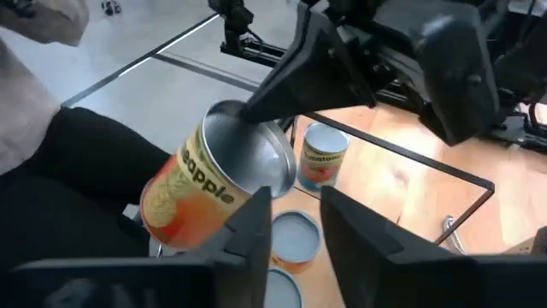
**Would the white-topped can seen at (326, 145) need a longer hook than the red-orange can seen at (234, 157) to pull it in to the camera? Answer in JSON.**
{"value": "yes"}

**In a mirror-image copy of this photo, is the red-orange can seen at (234, 157) to the left or right of the white-topped can seen at (326, 145)? Answer in JSON.**
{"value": "right"}

**Is the list [the red-orange can seen at (234, 157), the white-topped can seen at (326, 145)] already sorted by image x from smallest to largest, with x growing rightward? Answer in JSON.**
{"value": "yes"}

